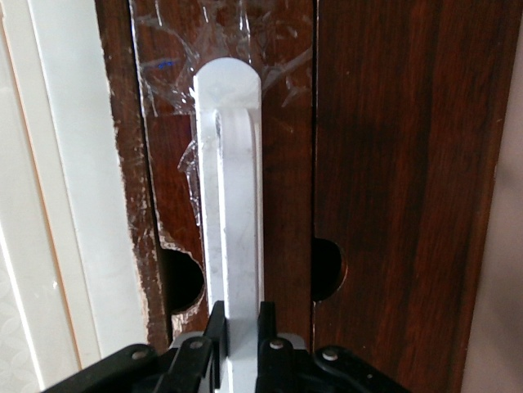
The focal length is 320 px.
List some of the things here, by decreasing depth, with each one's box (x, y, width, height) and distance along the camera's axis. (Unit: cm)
- dark wooden cabinet: [96, 0, 427, 392]; 17.0 cm
- clear plastic tape: [133, 0, 180, 224]; 14.6 cm

